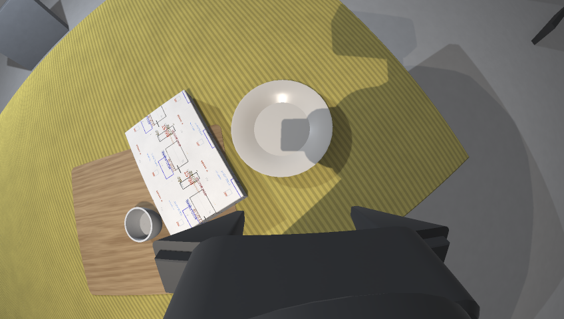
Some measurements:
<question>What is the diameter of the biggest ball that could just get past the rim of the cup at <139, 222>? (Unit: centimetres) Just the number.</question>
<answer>5</answer>
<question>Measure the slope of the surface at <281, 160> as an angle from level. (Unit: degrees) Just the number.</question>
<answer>25</answer>
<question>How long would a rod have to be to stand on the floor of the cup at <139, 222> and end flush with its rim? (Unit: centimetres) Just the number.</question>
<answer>4</answer>
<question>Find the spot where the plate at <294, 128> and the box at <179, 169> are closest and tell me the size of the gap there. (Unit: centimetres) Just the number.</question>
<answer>2</answer>
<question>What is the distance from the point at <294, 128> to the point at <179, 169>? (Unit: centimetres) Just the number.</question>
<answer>20</answer>
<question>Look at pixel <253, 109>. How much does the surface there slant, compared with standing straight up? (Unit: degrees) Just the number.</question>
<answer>66</answer>
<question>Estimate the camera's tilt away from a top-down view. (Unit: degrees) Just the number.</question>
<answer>11</answer>
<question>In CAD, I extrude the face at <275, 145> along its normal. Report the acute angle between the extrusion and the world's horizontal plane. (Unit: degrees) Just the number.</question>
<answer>90</answer>
